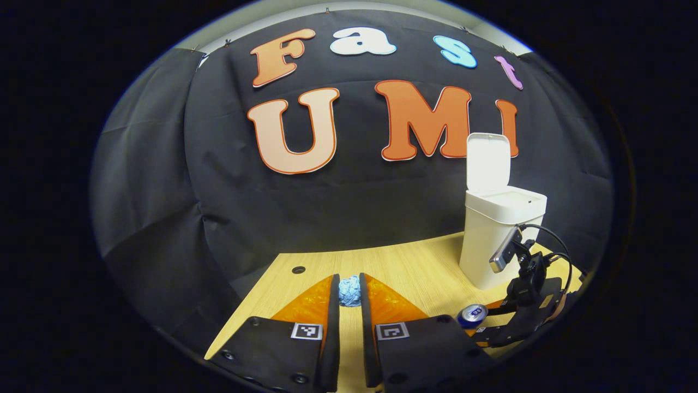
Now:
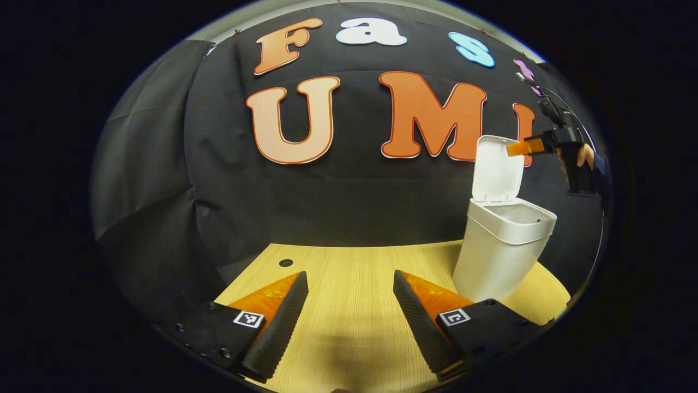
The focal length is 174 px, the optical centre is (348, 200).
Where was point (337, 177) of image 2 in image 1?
[343, 183]
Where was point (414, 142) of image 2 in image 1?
[410, 145]
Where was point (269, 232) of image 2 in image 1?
[278, 242]
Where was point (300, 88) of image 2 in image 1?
[301, 100]
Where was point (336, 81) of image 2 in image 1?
[335, 92]
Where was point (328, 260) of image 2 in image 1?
[340, 263]
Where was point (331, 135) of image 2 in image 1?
[335, 143]
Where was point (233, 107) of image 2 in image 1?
[233, 120]
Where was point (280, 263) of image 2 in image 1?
[293, 271]
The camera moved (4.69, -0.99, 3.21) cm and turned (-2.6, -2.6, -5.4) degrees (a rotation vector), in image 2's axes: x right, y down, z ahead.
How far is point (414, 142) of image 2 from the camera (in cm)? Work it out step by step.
In image 1: (410, 145)
Lens distortion: too large to triangulate
Estimated depth ~ 44.6 cm
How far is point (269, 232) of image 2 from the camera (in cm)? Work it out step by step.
In image 1: (278, 242)
Lens distortion: too large to triangulate
Estimated depth ~ 64.9 cm
